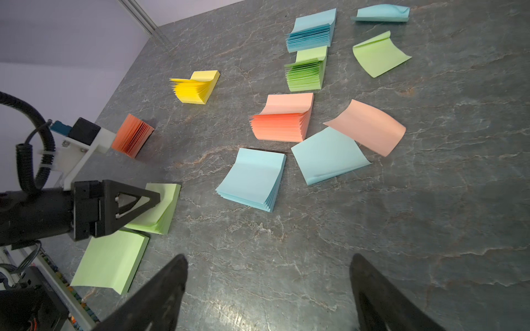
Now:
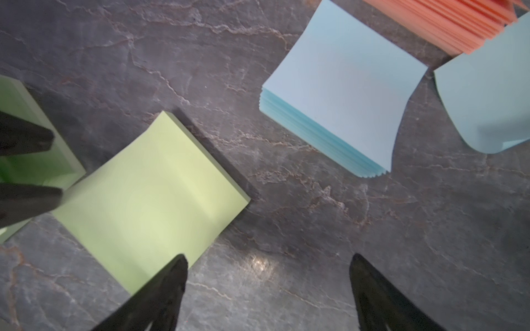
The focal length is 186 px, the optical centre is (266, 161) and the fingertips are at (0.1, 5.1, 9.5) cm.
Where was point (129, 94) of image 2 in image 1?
[179, 211]
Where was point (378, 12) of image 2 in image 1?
[266, 140]
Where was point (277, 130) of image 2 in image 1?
[234, 204]
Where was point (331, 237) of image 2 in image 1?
[268, 251]
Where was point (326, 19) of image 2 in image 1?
[243, 154]
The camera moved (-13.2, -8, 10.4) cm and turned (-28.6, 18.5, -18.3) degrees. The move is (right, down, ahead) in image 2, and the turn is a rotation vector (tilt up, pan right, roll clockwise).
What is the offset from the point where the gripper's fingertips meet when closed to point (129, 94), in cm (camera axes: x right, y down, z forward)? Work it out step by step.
In image 1: (179, 211)
Lens distortion: small
Corrected for the turn = (179, 211) rotated by (28.6, -18.5, 18.3) degrees = (85, 66)
Disparity in x = 85 − 129 = -44 px
Pixels from centre = 85 − 266 = -181 px
Depth = (focal length × move right − pixels from centre × move ahead) / disparity = (186 × (-13.2) − (-181) × 10.4) / (-44) = (-2455.2 − (-1882.4)) / (-44) = -572.8 / (-44) = 13.0 cm
Right of the camera ≈ -9.6 cm
Down from the camera ≈ -4.3 cm
Offset = (right, down, depth) − fingertips = (-9.6, -4.3, 13.0) − (0.1, 5.1, 9.5) = (-9.7, -9.4, 3.5) cm
Between the fingers? no
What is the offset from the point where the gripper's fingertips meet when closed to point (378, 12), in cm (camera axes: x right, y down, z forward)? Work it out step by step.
In image 1: (266, 140)
Lens distortion: small
Corrected for the turn = (266, 140) rotated by (28.6, -18.5, 18.3) degrees = (223, 17)
Disparity in x = 223 − 378 = -155 px
Pixels from centre = 223 − 266 = -43 px
Depth = (focal length × move right − pixels from centre × move ahead) / disparity = (186 × (-13.2) − (-43) × 10.4) / (-155) = (-2455.2 − (-447.2)) / (-155) = -2008 / (-155) = 13.0 cm
Right of the camera ≈ 7.9 cm
Down from the camera ≈ -9.7 cm
Offset = (right, down, depth) − fingertips = (7.9, -9.7, 13.0) − (0.1, 5.1, 9.5) = (7.8, -14.8, 3.5) cm
Between the fingers? no
